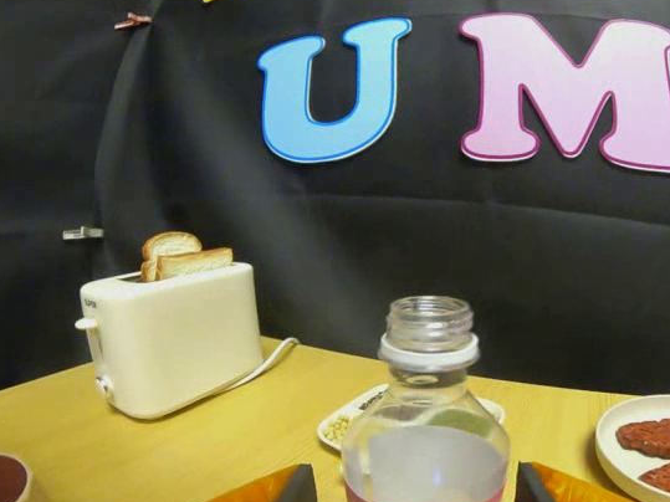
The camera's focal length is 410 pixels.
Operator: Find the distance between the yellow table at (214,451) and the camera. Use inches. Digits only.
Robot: 13.1
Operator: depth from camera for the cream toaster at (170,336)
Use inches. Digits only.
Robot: 16.2
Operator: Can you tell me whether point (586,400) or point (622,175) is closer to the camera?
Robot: point (586,400)
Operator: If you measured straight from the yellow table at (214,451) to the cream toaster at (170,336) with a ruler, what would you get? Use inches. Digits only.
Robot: 5.8
